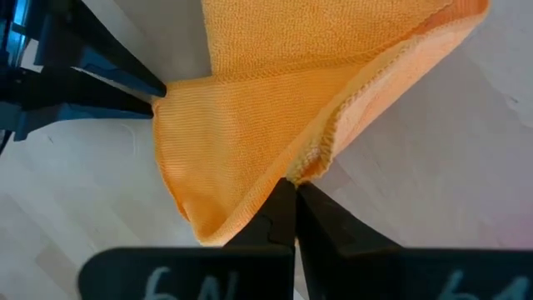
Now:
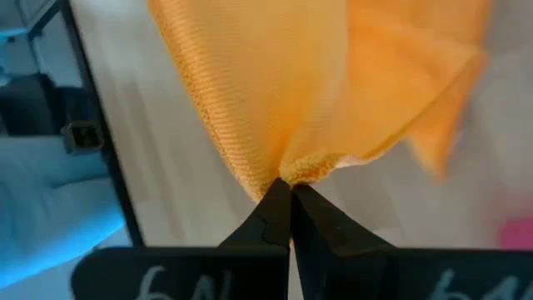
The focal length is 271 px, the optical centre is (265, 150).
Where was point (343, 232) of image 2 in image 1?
on the gripper
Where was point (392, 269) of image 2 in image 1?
on the gripper
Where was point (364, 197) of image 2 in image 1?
out of view
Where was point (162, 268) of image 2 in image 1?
on the gripper
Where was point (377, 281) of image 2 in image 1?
on the gripper
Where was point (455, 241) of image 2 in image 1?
out of view
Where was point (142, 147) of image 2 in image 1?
out of view
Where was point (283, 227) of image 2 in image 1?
on the gripper
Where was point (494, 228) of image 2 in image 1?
out of view
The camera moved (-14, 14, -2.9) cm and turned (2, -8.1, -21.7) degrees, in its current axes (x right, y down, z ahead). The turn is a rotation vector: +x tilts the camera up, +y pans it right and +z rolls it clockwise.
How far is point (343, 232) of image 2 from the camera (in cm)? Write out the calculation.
Match in image 1: it moves with the camera, so can't triangulate
Depth ≈ 6.5 cm
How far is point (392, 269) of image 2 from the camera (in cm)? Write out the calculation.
Match in image 1: it moves with the camera, so can't triangulate
Depth ≈ 3.5 cm
